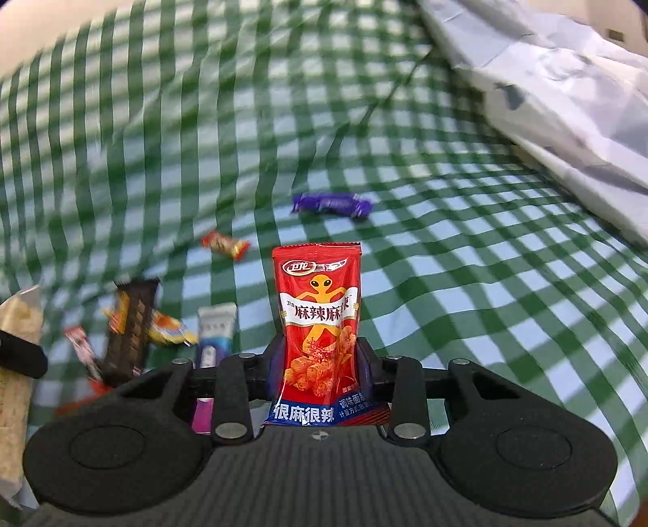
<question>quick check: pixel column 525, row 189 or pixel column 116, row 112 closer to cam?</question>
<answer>Pixel column 116, row 112.</answer>
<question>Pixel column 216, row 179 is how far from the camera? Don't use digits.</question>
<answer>Forty centimetres.</answer>
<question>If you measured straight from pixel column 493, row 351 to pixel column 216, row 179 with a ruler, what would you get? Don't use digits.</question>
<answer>Forty centimetres.</answer>
